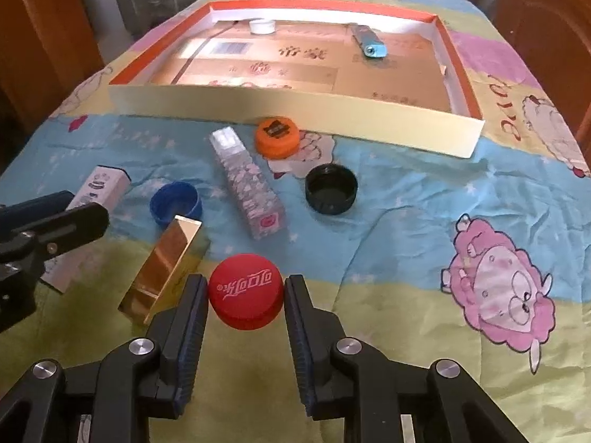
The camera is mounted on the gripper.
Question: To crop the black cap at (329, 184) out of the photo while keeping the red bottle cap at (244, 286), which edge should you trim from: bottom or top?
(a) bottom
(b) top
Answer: (b)

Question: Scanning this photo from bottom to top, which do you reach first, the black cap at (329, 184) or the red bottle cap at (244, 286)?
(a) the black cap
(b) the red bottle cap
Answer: (b)

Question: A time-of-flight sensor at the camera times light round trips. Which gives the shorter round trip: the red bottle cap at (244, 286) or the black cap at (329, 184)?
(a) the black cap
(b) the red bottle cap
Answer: (b)

